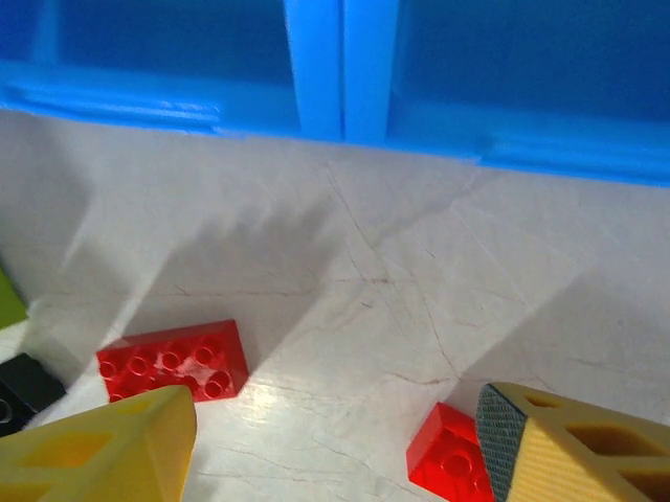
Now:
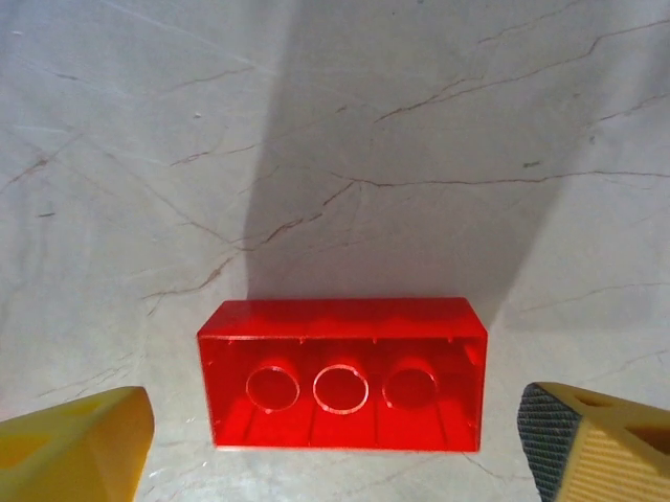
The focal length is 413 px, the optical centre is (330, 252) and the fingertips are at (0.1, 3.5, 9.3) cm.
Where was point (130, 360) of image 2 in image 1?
[352, 398]
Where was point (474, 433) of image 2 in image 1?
out of view
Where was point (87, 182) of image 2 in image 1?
[402, 303]
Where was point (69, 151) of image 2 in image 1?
[403, 284]
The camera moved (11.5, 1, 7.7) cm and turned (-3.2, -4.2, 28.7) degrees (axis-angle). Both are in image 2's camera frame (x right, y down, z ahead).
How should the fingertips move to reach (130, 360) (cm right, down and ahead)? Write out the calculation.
Same point in image 1: (352, 398)
Lens distortion: small
Without the rotation = (352, 398) rotated by (3.2, 4.2, -28.7) degrees = (442, 340)
Disparity in x = 442 - 130 = 312 px
Pixels from centre = 442 - 330 = 112 px
Depth = (focal length × move right - pixels from centre × move ahead) / disparity = (413 × 11.5 - 112 × 7.7) / 312 = (4749.5 - 862.4) / 312 = 3887.1 / 312 = 12.5 cm
Right of the camera = (x - centre x) × depth / focal length = (130 - 330) × 12.5 / 413 = -6.1 cm
Down from the camera = (y - centre y) × depth / focal length = (360 - 252) × 12.5 / 413 = 3.3 cm
Offset = (right, down, depth) - fingertips = (-6.1, 3.3, 12.5) - (0.1, 3.5, 9.3) = (-6.2, -0.2, 3.2) cm
Between the fingers? no
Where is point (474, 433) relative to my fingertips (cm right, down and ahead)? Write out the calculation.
Same point in image 1: out of view, so can't triangulate
Depth by eye ≈ 9.4 cm
Right of the camera = (x - centre x) × depth / focal length = (474 - 330) × 9.4 / 413 = 3.3 cm
Down from the camera = (y - centre y) × depth / focal length = (433 - 252) × 9.4 / 413 = 4.1 cm
Offset = (right, down, depth) - fingertips = (3.3, 4.1, 9.4) - (0.1, 3.5, 9.3) = (3.2, 0.6, 0.1) cm
Between the fingers? maybe
